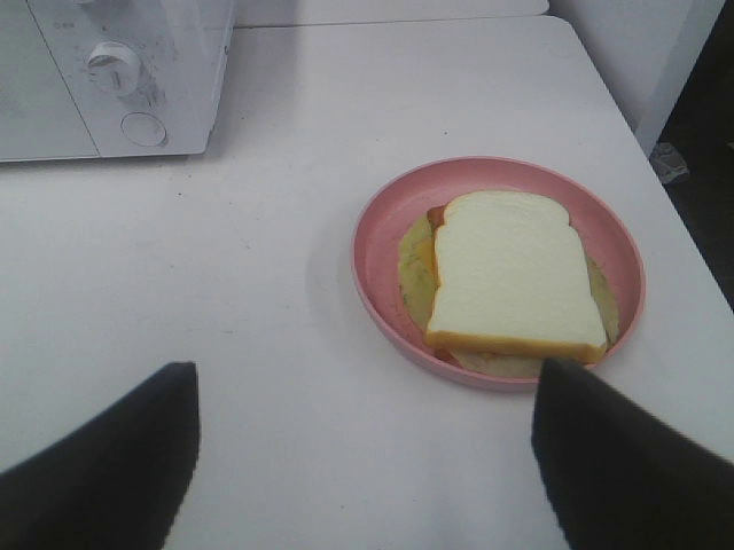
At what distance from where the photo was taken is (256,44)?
2.171 feet

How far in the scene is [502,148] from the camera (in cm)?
54.1

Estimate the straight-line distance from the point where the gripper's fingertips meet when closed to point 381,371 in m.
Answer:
0.276

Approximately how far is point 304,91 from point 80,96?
22.0 cm

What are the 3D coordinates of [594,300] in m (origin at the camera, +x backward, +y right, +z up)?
(-0.368, 0.145, -0.030)

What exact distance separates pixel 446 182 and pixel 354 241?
0.359 feet

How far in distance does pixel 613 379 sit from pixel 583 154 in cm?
23.4

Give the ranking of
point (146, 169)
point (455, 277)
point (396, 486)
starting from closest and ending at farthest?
point (396, 486), point (455, 277), point (146, 169)

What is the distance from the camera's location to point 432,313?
0.361 m

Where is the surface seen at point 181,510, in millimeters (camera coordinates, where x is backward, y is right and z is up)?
(-338, -108, -150)

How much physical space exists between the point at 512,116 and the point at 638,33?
0.479 feet

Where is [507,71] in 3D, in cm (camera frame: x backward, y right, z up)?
(-62.1, 15.2, 19.6)

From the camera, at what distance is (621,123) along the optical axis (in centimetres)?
56.3

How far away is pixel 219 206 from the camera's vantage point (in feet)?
1.622

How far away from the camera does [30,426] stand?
1.219 ft

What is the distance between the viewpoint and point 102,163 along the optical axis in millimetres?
533

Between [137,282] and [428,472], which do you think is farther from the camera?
[137,282]

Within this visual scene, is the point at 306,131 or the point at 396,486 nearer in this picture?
the point at 396,486

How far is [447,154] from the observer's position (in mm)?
535

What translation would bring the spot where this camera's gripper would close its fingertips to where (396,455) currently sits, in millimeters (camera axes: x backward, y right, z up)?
(-234, 18, -94)

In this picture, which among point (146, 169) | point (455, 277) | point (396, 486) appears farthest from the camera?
point (146, 169)

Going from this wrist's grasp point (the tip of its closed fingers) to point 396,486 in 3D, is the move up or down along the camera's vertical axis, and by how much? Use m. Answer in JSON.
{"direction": "down", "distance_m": 0.108}

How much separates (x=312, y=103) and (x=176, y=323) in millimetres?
278

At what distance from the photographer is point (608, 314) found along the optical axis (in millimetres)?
390

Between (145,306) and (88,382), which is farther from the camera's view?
(145,306)

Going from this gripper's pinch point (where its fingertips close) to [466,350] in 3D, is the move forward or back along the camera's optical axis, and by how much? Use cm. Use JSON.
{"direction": "forward", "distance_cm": 24.5}

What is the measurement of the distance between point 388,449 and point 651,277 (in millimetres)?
245
